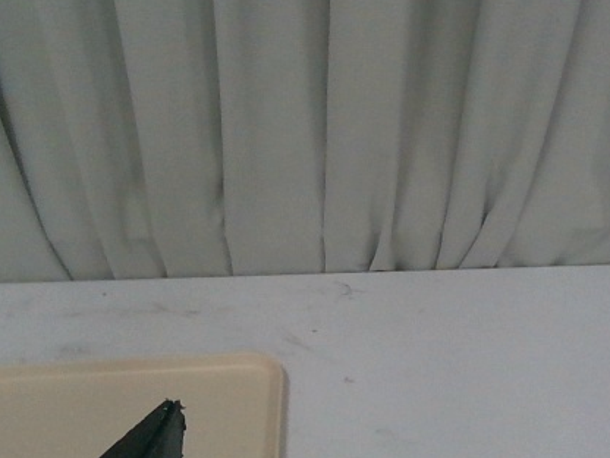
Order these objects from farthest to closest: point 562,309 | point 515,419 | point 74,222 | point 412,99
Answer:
point 74,222 > point 562,309 > point 412,99 > point 515,419

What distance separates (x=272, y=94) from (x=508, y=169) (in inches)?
9.25

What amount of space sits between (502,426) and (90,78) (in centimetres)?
44.9

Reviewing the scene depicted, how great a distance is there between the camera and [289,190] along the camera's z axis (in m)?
0.585

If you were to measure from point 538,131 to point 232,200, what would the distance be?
0.301 metres

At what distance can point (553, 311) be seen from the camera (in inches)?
22.30

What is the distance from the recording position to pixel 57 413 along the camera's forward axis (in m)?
0.478

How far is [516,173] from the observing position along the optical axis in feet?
1.832

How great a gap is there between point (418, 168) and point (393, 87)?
3.56 inches

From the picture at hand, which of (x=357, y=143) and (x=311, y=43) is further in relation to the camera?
(x=357, y=143)

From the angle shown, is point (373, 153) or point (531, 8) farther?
point (373, 153)

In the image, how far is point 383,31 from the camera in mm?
491

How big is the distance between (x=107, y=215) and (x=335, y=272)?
0.244 m

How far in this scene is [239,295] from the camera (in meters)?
0.623

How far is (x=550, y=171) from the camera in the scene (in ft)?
1.864

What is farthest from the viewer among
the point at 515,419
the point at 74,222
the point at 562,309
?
the point at 74,222

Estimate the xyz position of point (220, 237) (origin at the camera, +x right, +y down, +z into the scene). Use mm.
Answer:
(-87, 9, 621)

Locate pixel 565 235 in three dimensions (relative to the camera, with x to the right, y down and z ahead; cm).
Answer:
(28.4, 0.7, 61.6)

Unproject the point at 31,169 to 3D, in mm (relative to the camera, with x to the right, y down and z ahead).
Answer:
(-265, -57, 593)

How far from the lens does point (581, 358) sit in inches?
19.80

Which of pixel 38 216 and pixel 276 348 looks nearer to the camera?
pixel 276 348

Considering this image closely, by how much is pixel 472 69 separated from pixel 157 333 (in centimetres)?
38.0

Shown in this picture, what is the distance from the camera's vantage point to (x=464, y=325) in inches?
21.91
